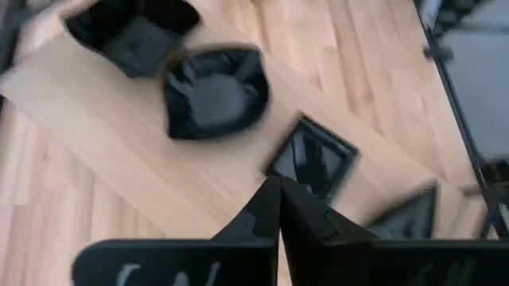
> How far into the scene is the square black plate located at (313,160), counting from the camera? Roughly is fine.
about 22 centimeters
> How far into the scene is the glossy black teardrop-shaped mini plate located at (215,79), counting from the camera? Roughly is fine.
about 22 centimeters
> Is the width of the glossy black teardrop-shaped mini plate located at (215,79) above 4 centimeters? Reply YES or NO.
YES
